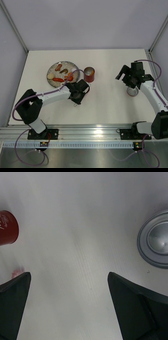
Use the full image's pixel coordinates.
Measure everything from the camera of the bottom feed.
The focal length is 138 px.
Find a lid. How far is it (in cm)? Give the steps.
Position in the image: (163, 238)
Opposite edges: (159, 213), (159, 267)
Size in the image = 267 - 213 = 54 px
Actual size: about 8.4 cm
Depth = focal length * actual size / size in the image = 138 * 8.4 / 54 = 21.5 cm
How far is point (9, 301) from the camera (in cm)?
10.0
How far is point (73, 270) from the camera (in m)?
0.306
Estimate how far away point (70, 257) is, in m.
0.300
